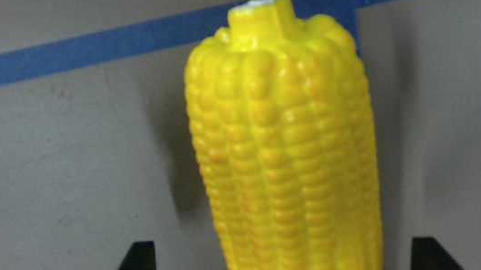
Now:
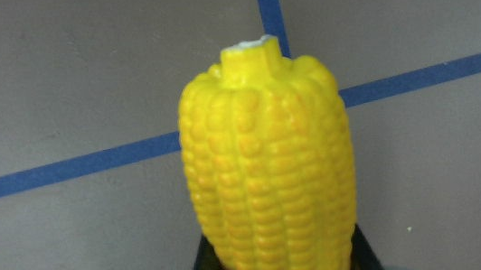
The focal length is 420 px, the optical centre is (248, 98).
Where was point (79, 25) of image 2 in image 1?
out of view
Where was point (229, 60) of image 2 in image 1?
moved
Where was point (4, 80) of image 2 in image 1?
out of view
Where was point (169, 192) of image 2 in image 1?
[145, 112]
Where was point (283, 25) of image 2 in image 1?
out of view
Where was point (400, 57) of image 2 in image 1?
out of view
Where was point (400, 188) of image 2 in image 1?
out of view
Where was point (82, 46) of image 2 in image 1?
out of view
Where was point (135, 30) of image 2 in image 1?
out of view
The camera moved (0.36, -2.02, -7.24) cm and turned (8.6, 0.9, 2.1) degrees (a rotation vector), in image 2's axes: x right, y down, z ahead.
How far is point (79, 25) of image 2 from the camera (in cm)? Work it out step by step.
In image 1: out of view, so can't triangulate
Depth ≈ 19.1 cm
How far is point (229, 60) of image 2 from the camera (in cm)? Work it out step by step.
In image 1: it moved, so can't triangulate
Depth ≈ 10.9 cm
